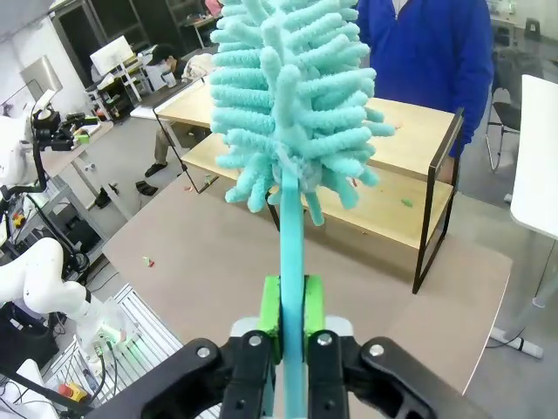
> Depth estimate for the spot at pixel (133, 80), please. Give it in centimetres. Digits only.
451.9
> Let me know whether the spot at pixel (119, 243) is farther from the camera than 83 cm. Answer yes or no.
Yes
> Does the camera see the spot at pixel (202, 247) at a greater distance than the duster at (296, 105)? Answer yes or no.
Yes
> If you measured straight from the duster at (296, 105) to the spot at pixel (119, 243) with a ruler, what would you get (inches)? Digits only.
44.5
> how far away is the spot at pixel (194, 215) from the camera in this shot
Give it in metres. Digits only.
1.049
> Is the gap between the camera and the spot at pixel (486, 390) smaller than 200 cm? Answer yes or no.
Yes
